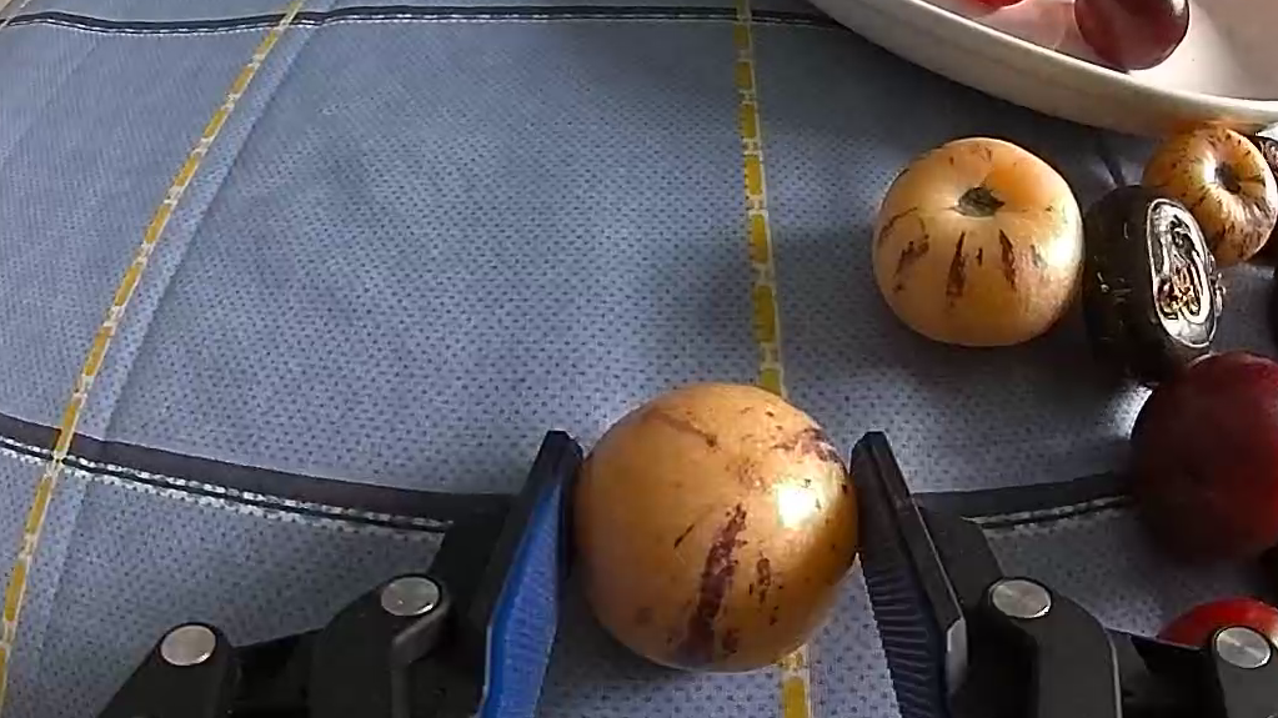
Jaw opening for the golden fruit at x=711, y=520? No need to be exact.
4 cm
